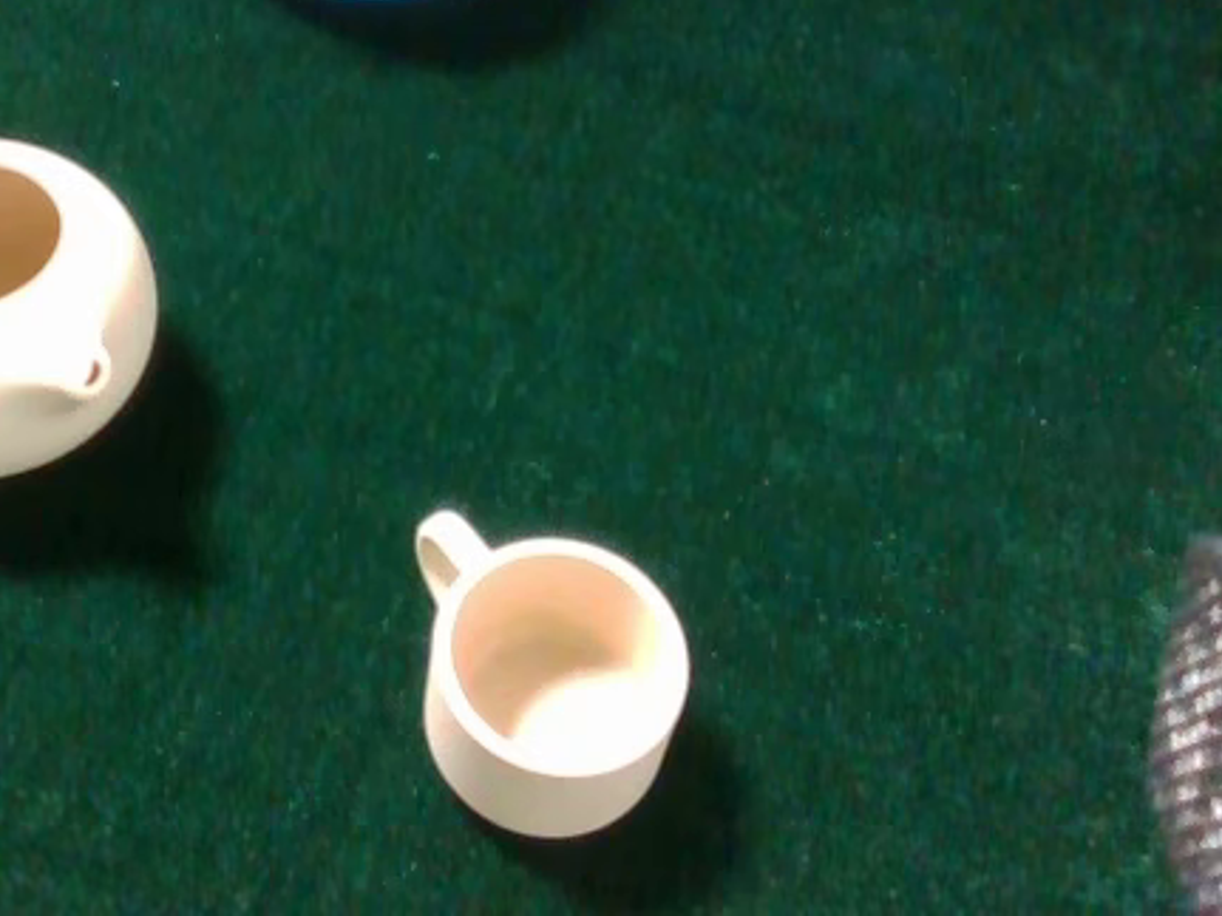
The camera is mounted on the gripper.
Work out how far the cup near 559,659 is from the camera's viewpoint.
0.411 metres or so.
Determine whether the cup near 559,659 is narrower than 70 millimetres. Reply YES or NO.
YES
